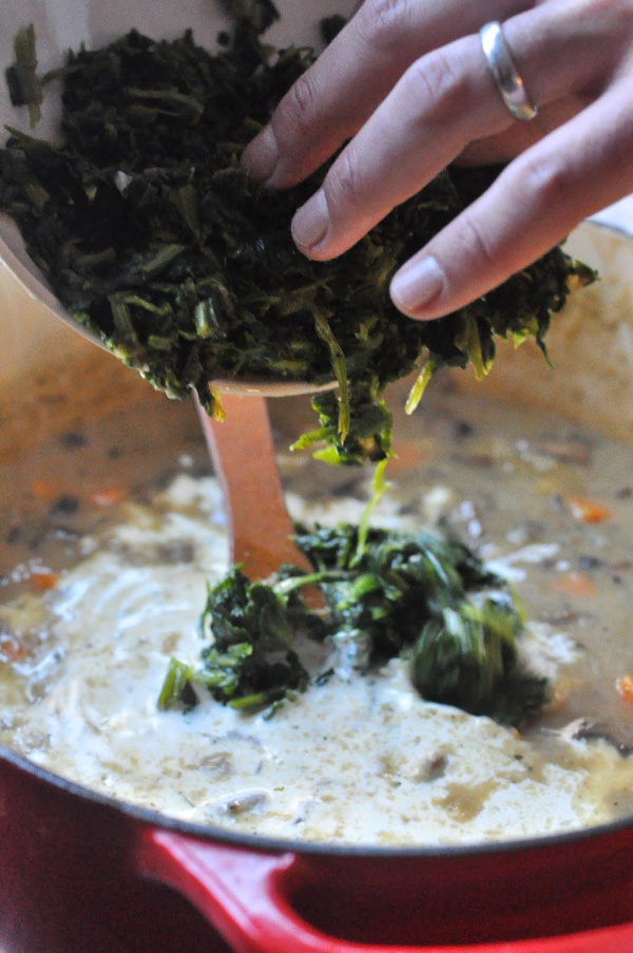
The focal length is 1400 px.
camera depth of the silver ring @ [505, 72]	27.2 centimetres.
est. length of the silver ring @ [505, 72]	2.0 centimetres.
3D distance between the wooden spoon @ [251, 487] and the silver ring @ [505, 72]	16.7 centimetres.
